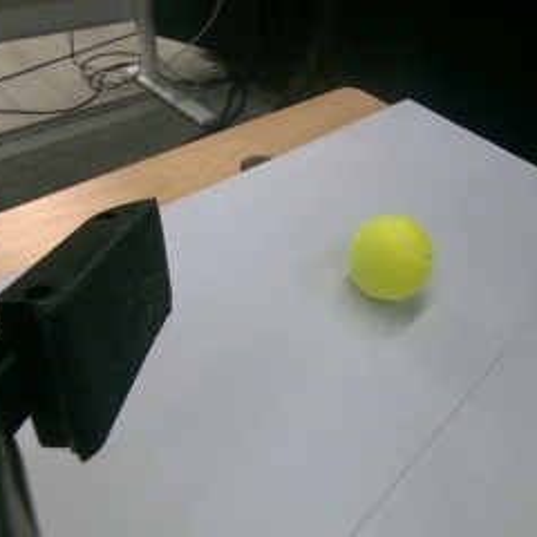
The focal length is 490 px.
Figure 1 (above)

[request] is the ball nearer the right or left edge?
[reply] right
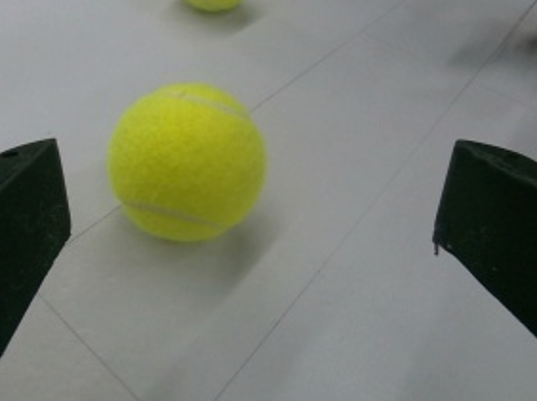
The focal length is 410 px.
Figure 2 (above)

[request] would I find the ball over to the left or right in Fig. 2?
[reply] left
